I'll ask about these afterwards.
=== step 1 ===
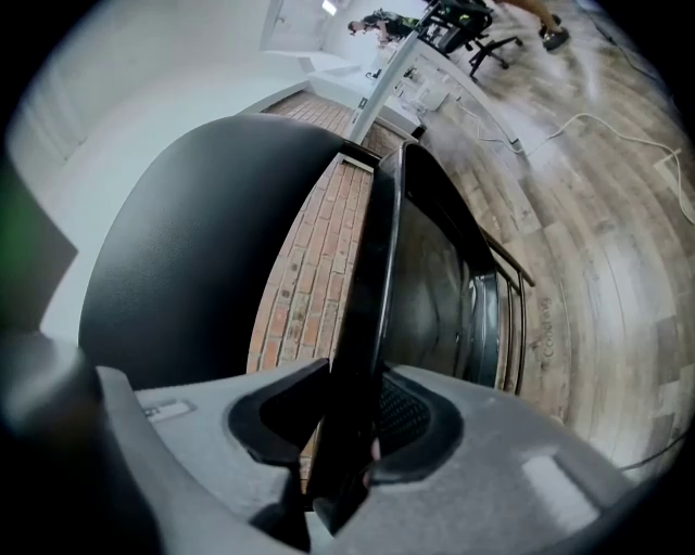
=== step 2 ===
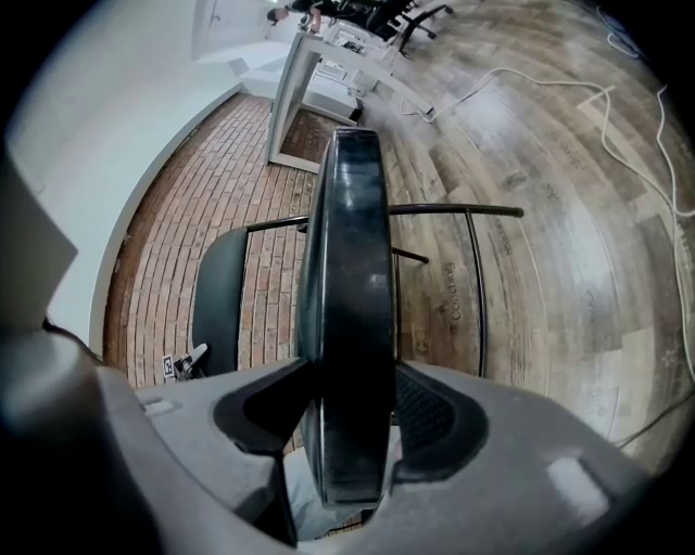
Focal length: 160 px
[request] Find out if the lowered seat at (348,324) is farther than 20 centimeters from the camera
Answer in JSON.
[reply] {"value": false}
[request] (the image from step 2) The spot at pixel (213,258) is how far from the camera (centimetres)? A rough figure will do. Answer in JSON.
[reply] {"value_cm": 39}
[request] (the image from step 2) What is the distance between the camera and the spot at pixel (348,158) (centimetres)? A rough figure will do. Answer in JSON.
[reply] {"value_cm": 12}
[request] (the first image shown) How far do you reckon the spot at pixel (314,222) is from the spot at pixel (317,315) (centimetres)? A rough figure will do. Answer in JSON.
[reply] {"value_cm": 41}
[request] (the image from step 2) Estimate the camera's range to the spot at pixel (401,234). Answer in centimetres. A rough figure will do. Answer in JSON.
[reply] {"value_cm": 79}
